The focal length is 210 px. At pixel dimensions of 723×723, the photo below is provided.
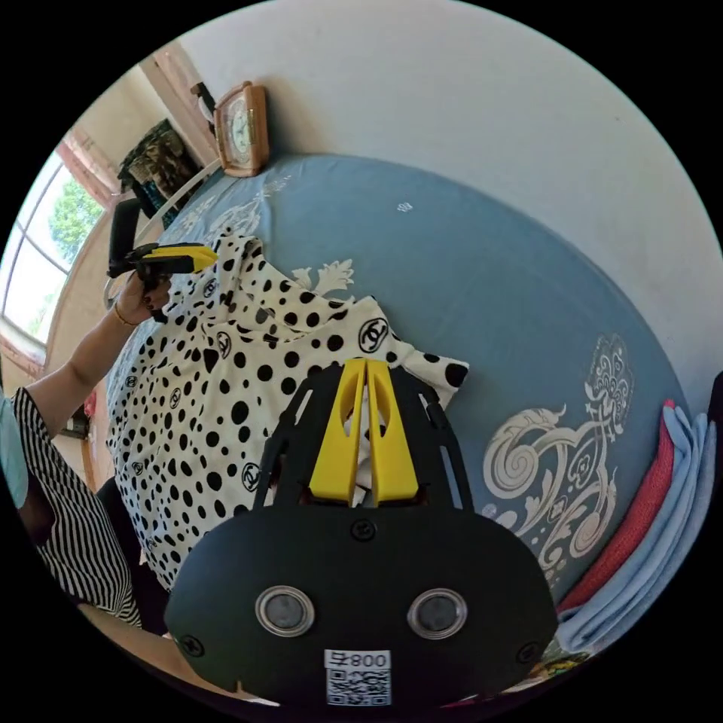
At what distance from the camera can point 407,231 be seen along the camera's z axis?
280 mm

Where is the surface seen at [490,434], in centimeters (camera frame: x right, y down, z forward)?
(13.2, 7.1, 19.2)

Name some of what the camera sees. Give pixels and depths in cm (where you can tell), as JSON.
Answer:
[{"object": "blue patterned bedspread", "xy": [528, 301], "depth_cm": 21.7}, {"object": "shirt", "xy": [226, 391], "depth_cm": 27.0}, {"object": "clock", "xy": [242, 132]}]

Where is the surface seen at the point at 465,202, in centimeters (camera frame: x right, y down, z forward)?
(17.5, -28.8, 27.6)

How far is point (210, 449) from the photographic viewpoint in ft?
0.81

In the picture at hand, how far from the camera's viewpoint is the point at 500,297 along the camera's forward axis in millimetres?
226

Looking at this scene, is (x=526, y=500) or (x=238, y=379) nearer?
(x=526, y=500)

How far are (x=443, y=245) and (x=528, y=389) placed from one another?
0.724 ft

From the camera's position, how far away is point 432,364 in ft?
0.66

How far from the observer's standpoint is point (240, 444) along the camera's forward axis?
0.801ft

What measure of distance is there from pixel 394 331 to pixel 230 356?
239 millimetres

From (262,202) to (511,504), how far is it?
0.75 meters

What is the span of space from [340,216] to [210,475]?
472 mm

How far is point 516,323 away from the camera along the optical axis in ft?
0.70

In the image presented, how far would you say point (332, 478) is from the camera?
62 millimetres

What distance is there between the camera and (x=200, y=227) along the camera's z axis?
0.48 m

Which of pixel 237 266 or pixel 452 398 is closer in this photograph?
pixel 452 398

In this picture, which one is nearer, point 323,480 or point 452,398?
point 323,480
